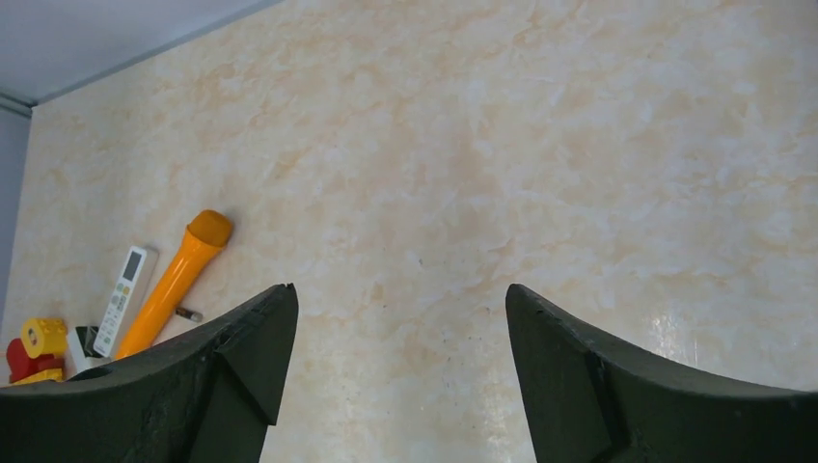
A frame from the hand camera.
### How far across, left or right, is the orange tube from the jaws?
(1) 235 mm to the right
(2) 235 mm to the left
(2)

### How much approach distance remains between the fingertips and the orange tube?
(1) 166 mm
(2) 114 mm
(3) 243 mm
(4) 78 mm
(3)

